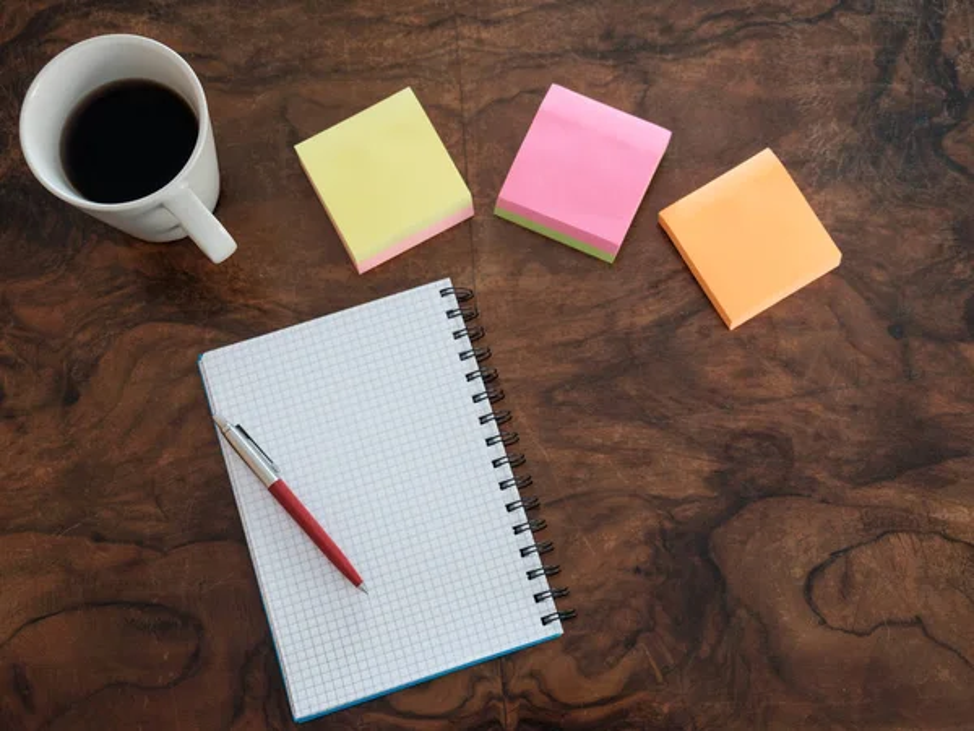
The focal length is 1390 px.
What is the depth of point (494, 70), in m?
0.79
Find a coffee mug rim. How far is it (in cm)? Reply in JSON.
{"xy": [153, 194], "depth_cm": 69.2}
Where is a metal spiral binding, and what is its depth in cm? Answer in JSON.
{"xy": [505, 441], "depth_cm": 75.6}
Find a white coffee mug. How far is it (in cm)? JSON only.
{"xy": [166, 200], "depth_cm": 69.0}
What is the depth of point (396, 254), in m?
0.77
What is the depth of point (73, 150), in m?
0.73
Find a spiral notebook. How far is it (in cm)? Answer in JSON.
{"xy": [385, 497], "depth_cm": 74.5}
